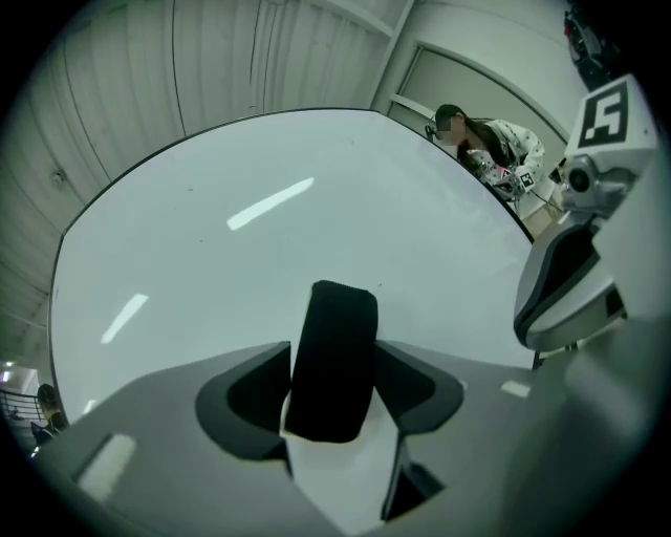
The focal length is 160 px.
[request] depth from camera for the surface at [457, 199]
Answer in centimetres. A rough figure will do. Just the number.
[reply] 27
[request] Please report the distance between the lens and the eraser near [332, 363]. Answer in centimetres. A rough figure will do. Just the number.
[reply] 9
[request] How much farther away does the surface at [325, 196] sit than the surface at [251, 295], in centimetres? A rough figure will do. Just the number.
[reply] 6
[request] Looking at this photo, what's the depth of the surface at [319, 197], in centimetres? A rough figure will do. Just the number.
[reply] 18
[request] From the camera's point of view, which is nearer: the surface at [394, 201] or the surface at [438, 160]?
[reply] surface at [394, 201]
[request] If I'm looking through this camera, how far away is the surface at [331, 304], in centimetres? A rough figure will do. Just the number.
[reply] 10
